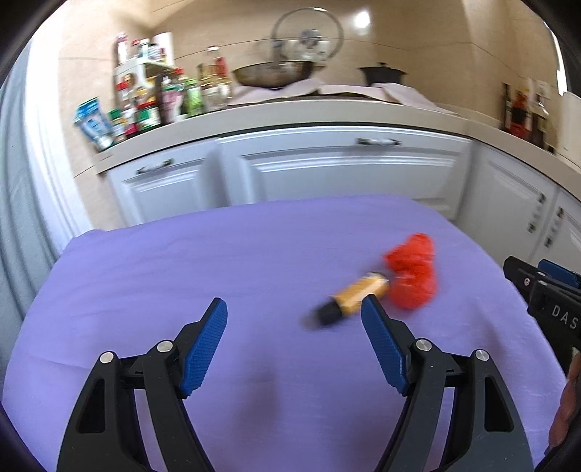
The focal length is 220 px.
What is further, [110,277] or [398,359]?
[110,277]

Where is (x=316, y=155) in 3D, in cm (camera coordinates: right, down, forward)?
(5.7, -21.3, 51.0)

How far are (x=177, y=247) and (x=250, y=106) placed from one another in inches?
14.71

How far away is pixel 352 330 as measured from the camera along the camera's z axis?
0.578 feet

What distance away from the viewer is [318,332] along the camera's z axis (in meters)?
0.179

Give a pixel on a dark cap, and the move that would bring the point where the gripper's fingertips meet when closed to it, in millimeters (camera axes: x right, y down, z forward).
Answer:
(330, 313), offset (31, 23, 46)

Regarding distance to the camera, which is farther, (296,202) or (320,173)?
(320,173)

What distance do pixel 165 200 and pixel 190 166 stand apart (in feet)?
0.430

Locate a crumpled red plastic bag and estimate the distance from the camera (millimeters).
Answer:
(412, 275), 180 millimeters

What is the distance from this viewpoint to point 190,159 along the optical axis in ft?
1.666

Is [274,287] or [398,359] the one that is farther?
[274,287]

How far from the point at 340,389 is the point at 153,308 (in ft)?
0.671

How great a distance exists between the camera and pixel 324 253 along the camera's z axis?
26.3 cm

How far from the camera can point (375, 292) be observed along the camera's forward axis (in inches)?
7.41

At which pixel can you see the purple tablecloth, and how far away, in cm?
(217,261), 26.2 cm

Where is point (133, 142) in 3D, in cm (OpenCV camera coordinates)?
(-43.3, -27.5, 44.2)

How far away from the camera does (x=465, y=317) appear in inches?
6.38

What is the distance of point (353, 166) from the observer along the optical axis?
52.9cm

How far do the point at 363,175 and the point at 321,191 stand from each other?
119 mm

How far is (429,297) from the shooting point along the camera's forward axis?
0.164 m
